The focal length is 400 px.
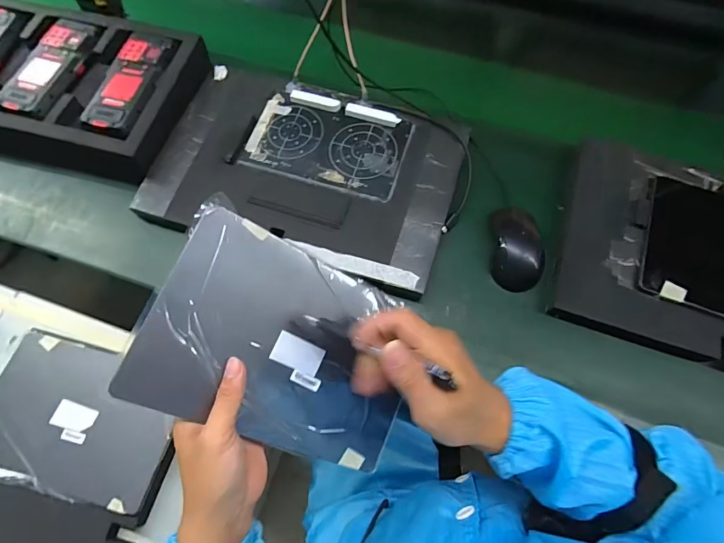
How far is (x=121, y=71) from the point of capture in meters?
0.547

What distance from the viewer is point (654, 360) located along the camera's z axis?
1.545 feet

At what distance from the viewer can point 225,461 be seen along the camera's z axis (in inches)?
11.96

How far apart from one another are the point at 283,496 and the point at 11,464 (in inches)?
24.51

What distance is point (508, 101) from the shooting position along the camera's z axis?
2.165ft

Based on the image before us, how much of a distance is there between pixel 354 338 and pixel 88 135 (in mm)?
447

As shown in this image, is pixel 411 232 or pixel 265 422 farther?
pixel 411 232

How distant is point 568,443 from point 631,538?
105 millimetres

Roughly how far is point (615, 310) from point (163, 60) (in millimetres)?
671

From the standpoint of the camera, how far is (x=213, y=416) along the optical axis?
1.038ft

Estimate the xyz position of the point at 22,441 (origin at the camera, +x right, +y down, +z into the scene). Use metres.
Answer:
(-0.422, 0.211, 0.503)

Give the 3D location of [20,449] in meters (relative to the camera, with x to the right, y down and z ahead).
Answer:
(-0.423, 0.220, 0.500)

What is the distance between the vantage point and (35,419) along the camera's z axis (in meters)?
0.513

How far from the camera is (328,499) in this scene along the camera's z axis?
55.5 cm

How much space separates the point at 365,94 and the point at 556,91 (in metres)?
0.316

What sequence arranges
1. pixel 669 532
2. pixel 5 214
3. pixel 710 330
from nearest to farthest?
1. pixel 669 532
2. pixel 710 330
3. pixel 5 214

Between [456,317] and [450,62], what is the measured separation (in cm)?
49.5

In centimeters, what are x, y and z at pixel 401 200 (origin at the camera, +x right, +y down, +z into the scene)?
(5.0, -9.1, 51.6)

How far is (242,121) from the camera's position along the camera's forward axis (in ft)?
1.792

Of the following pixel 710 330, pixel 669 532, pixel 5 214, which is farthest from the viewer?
pixel 5 214

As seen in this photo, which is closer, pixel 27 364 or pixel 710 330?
pixel 710 330

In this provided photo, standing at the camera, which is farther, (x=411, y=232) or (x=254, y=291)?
(x=411, y=232)

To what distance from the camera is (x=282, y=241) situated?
367mm
